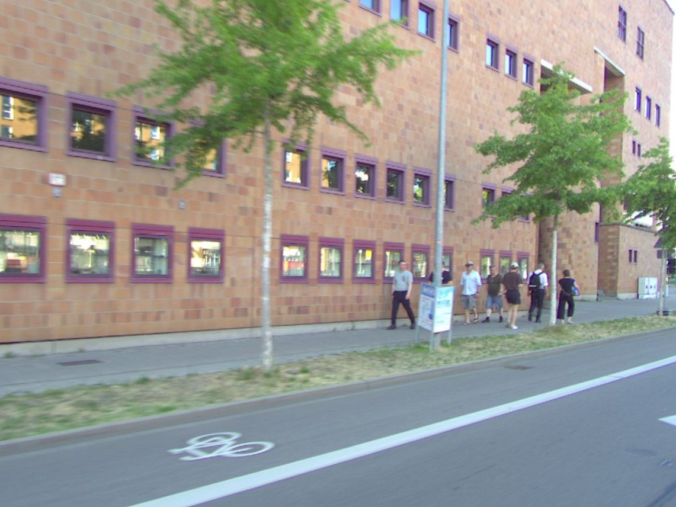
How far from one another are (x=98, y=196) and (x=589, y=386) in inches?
315

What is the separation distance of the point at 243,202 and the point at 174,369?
4.61 m

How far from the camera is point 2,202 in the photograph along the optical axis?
8247 mm

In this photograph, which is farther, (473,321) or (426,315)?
(473,321)

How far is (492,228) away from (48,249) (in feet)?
46.1

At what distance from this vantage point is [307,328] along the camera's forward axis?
13208 millimetres

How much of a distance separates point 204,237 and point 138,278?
5.35 feet

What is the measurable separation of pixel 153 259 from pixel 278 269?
285cm

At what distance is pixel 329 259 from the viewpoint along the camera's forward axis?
46.5ft

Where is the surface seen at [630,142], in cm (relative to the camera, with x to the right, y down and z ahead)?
(1723, -638, 3900)

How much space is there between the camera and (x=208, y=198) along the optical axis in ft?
36.6

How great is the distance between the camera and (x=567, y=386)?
8.90 meters

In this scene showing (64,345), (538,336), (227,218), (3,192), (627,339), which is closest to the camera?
(3,192)

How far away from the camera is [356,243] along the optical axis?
14494mm

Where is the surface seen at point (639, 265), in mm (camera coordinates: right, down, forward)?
(18843, 806, 41022)

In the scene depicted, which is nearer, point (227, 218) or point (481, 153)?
point (227, 218)

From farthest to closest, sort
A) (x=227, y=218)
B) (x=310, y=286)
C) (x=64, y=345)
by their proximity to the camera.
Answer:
1. (x=310, y=286)
2. (x=227, y=218)
3. (x=64, y=345)

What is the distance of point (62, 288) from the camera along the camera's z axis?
8935mm

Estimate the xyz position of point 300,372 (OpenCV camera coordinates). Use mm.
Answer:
(-556, 1682, 8620)

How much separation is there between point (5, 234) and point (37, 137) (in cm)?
158

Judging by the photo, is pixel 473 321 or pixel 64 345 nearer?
pixel 64 345

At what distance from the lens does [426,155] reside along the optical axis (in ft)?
54.5

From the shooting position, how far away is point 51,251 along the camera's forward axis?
8.81 m
